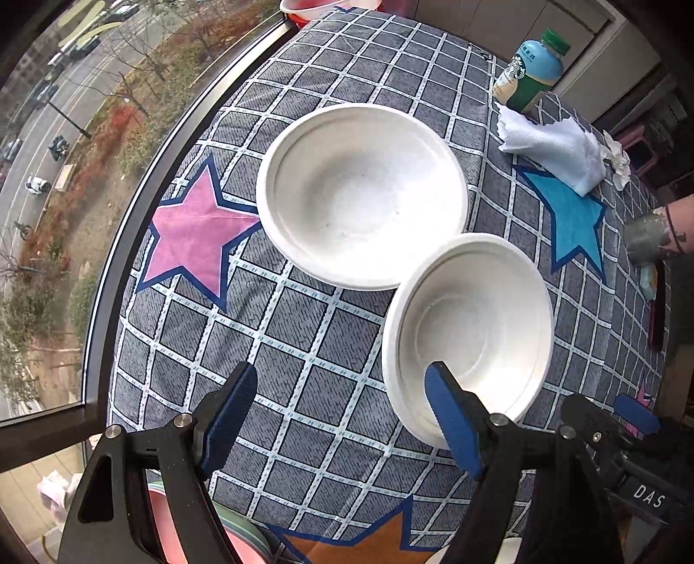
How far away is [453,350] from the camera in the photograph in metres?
0.20

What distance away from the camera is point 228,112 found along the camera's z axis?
222 millimetres

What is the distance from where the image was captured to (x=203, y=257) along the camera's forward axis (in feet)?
0.69

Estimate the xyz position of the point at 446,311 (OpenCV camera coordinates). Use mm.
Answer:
(85, 13, 204)

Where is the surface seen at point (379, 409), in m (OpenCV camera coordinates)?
(0.031, 0.095, 0.206)

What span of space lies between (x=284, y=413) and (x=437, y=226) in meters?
0.20

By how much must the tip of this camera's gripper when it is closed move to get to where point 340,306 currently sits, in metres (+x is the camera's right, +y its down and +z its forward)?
(-0.001, -0.026, 0.082)

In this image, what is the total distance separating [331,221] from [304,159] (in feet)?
0.19

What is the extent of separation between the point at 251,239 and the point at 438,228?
152 millimetres

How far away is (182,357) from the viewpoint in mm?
202

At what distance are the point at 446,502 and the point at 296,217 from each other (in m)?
0.31

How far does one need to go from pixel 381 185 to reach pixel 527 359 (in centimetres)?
19.0

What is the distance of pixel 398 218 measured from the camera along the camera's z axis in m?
0.21

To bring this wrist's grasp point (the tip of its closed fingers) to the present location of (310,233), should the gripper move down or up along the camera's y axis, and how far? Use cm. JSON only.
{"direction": "up", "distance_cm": 8.3}

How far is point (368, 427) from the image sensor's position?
0.20m

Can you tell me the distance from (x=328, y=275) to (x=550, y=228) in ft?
0.86

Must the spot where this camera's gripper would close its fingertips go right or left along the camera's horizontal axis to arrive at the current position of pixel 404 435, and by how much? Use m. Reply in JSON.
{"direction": "right", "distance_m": 0.055}

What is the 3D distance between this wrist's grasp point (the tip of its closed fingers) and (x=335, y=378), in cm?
8.4

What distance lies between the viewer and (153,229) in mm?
208

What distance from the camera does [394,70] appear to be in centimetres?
23.8

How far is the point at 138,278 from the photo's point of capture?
7.97 inches

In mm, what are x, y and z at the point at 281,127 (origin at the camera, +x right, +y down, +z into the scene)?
(-60, -165, 221)
